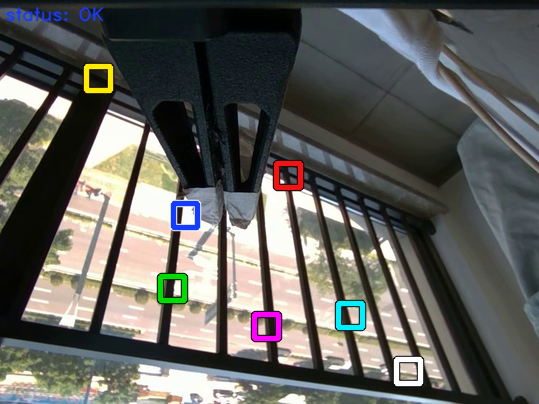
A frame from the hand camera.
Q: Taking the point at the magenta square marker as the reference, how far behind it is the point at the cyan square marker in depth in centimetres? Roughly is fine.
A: 24 cm.
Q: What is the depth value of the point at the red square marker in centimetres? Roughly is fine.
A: 143 cm.
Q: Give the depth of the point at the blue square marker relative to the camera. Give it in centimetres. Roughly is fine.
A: 97 cm.
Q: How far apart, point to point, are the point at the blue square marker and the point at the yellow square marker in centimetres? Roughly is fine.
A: 52 cm.
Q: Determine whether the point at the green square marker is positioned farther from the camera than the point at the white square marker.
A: Nope.
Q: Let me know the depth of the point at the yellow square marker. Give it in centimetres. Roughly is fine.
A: 108 cm.
